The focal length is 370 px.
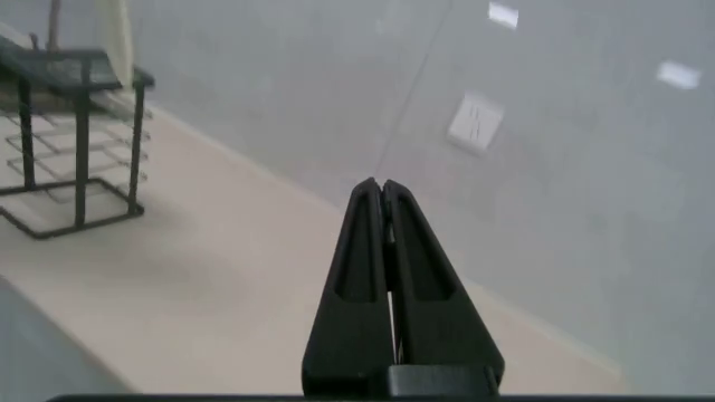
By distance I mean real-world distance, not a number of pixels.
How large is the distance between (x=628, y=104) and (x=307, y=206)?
2.043 ft

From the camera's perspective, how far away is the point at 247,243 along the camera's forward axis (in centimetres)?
60.8

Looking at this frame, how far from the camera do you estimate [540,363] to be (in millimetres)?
632

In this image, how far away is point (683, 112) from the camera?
0.56 metres

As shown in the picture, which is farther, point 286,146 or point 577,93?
point 286,146

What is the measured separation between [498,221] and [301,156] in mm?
474

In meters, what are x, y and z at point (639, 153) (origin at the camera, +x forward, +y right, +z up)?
(0.593, 0.468, 0.078)

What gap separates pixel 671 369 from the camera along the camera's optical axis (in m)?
0.62

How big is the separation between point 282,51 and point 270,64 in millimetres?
43

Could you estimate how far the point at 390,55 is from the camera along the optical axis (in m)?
0.75

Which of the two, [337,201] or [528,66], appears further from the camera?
[337,201]

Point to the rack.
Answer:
(78,144)

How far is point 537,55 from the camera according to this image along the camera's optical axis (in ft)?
2.08

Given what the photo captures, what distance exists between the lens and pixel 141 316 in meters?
0.41

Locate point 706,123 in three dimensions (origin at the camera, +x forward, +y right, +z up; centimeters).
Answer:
(55.3, 53.9, 11.9)

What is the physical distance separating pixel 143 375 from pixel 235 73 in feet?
2.57

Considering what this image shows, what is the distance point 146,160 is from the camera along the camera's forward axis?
726 millimetres
